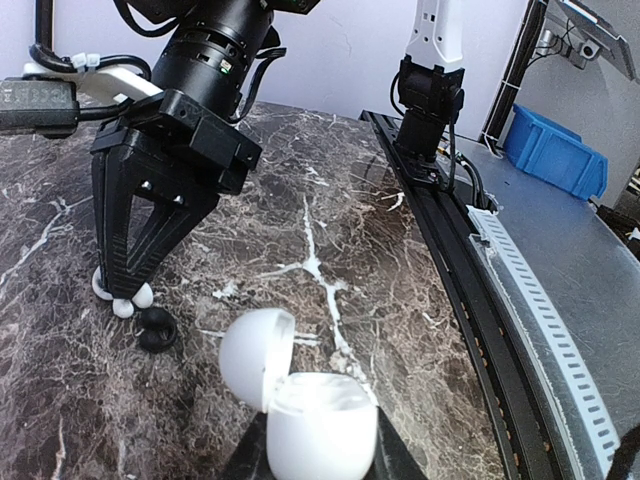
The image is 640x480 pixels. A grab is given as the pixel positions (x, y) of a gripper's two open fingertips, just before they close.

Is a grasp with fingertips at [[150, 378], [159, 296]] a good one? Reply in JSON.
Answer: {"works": false, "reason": "blocked"}

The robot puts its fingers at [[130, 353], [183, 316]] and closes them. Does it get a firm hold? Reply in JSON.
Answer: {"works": true}

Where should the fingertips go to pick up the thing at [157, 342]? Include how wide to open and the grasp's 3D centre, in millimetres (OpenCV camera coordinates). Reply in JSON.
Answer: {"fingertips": [[130, 371], [181, 301]], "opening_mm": 57, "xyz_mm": [-88, 53, 178]}

